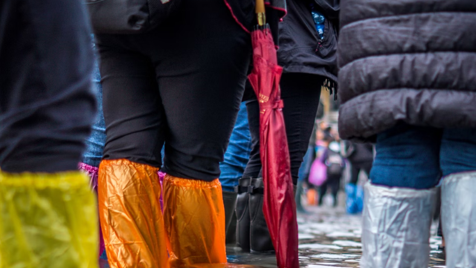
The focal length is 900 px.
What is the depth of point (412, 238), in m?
2.366
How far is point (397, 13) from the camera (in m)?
2.337
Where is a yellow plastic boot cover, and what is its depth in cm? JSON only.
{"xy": [43, 241], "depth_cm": 192.6}
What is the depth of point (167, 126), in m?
2.777
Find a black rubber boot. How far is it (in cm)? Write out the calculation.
Location: (259, 220)
Endpoints: (255, 179), (262, 252)
Span in pixels = √((262 − 255)² + (252 − 179)²) = 73 px
Physical span ≈ 28.4 cm
Depth = focal length × physical span ÷ span in pixels = 900 × 28.4 ÷ 73 = 350.1 cm
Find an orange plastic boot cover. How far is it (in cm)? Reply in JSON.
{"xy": [132, 219], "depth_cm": 262.3}
